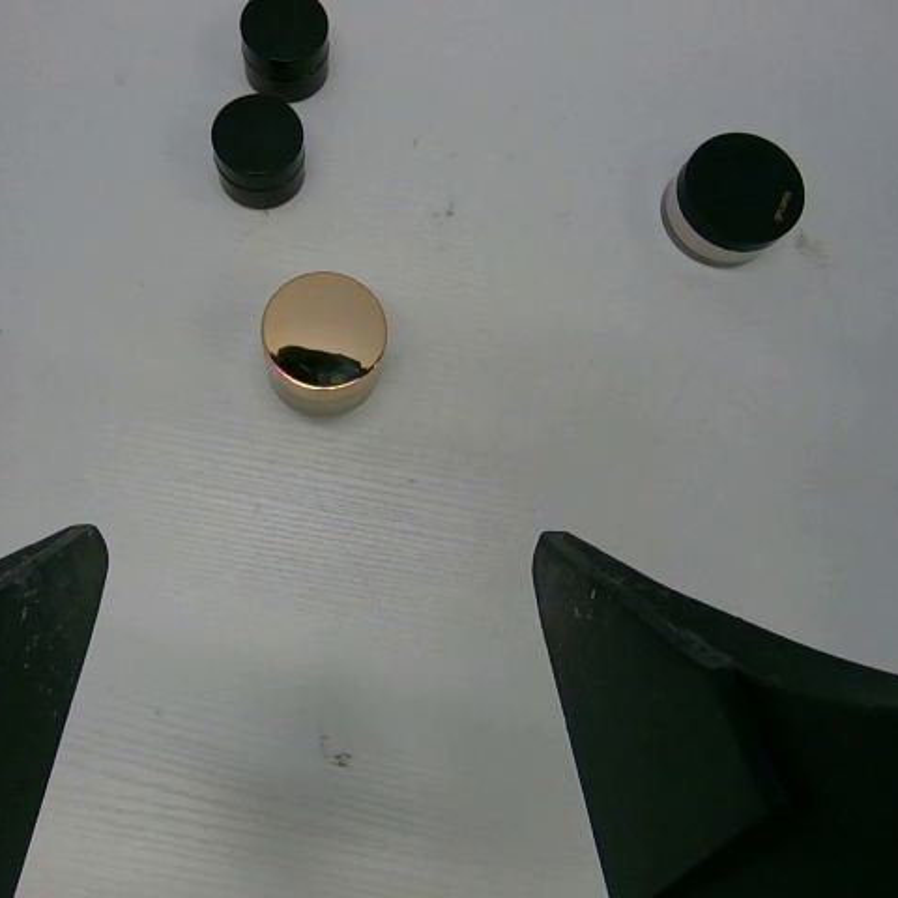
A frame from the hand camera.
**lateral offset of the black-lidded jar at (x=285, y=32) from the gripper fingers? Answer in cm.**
2.6 centimetres to the left

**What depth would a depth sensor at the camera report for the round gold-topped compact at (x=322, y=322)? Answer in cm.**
31.4 centimetres

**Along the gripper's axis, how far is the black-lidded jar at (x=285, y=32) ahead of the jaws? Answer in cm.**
31.1 centimetres

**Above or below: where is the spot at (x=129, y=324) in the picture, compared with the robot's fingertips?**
Above

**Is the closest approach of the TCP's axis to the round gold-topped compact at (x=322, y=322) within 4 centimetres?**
Nope

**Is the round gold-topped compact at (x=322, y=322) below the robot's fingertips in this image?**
Nope

